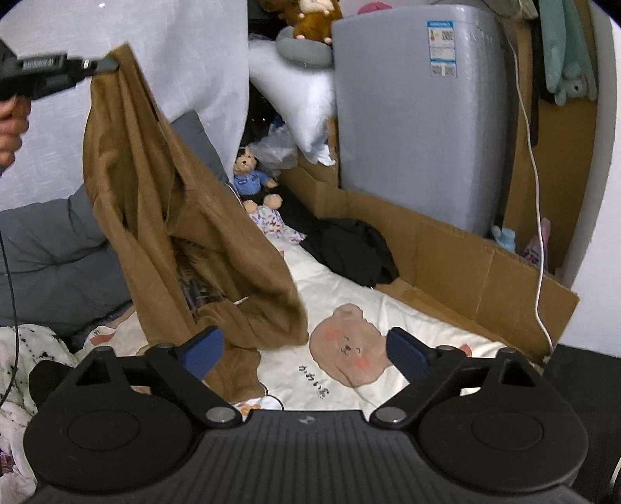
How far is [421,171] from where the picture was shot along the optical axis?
2.160 ft

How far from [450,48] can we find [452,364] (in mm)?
656

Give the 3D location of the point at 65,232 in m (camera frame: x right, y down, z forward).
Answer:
(-0.722, -0.086, 0.616)

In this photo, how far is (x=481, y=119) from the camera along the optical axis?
1.679 ft

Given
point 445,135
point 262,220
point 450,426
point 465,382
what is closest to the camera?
point 450,426

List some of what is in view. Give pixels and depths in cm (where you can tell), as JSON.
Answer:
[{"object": "brown garment", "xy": [186, 240]}, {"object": "black garment", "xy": [349, 247], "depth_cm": 80.4}, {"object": "grey appliance", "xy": [418, 116], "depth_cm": 58.8}, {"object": "cardboard wall", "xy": [465, 259], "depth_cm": 59.2}, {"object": "grey pillow", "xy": [54, 240]}, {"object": "small teddy bear", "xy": [252, 178], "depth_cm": 102.0}]

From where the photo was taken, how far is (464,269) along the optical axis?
60.7 cm

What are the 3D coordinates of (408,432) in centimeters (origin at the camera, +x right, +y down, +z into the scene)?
(2.1, 3.6, 4.9)

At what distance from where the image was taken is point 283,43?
0.72 meters

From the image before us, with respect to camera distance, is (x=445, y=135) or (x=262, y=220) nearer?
(x=445, y=135)

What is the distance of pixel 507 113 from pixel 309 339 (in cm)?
82.0

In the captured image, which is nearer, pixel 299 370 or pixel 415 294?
pixel 299 370

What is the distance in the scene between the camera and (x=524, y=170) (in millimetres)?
602

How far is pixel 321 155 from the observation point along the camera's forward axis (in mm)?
862

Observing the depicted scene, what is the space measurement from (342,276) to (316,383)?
0.35 m

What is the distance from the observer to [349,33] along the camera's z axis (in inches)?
23.75

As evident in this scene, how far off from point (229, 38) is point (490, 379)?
1099mm

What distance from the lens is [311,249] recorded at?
90.9 cm
